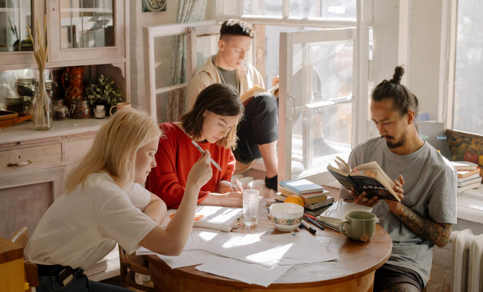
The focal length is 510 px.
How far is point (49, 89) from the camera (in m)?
3.343
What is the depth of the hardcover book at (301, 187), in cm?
217.8
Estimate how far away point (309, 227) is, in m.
1.906
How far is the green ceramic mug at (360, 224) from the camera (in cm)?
178.8
